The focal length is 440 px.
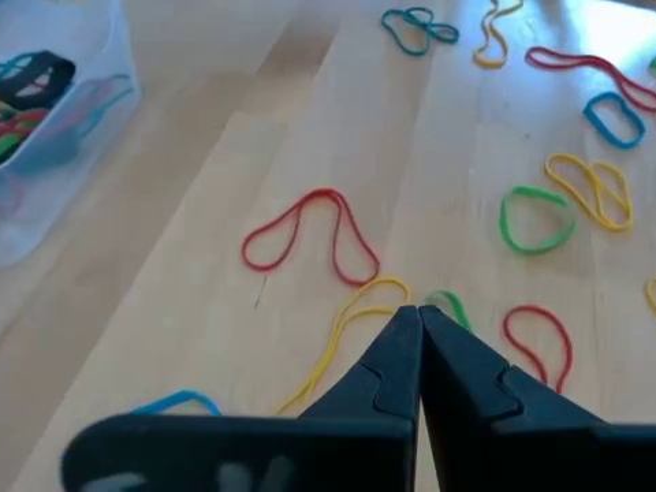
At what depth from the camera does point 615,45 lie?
0.44m

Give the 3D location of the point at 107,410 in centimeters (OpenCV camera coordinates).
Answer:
(-11.0, 8.3, 22.9)

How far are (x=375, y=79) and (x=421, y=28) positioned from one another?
3.87 inches

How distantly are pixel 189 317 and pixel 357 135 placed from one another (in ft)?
0.60

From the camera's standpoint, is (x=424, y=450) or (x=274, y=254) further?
(x=274, y=254)

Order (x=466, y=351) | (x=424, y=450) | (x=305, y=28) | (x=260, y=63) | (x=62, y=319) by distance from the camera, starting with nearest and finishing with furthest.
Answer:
(x=466, y=351), (x=424, y=450), (x=62, y=319), (x=260, y=63), (x=305, y=28)

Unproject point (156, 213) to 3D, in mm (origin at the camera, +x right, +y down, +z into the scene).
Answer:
(-110, -21, 295)

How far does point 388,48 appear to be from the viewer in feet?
1.34

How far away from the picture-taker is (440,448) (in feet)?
0.27

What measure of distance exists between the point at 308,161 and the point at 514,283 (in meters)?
0.17

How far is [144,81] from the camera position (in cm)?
36.4

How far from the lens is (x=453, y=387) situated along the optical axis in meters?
0.07

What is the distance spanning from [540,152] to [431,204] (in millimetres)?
114

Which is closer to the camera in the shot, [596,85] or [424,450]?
[424,450]

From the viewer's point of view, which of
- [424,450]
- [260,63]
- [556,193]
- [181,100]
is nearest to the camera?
[424,450]

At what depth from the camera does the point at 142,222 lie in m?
0.29

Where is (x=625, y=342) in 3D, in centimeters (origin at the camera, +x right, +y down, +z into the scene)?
(18.5, 6.0, 26.0)

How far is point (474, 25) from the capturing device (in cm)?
43.7

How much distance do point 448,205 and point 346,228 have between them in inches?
3.05

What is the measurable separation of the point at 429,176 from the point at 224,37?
0.23 m

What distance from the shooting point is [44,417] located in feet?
0.74

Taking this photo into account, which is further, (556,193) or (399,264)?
(556,193)

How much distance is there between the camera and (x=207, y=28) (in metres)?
0.41
